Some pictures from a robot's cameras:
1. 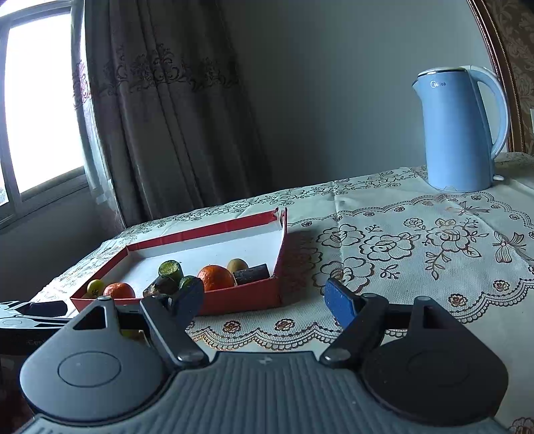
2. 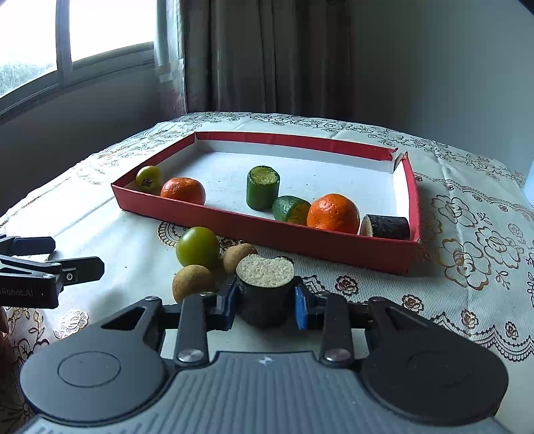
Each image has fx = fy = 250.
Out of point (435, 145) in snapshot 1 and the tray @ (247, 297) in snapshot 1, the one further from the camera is point (435, 145) in snapshot 1.
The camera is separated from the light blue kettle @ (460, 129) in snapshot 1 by 0.314 metres.
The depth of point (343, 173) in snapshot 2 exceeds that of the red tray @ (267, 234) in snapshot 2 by 0.110 metres.
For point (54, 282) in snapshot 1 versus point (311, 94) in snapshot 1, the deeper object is point (311, 94) in snapshot 1.
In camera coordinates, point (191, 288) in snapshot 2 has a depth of 0.147 metres.
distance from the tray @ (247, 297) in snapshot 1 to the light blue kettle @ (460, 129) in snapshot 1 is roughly 0.435 metres
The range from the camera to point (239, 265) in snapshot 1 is 0.284 metres.
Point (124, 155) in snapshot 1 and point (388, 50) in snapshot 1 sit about 1.132 metres from each other.
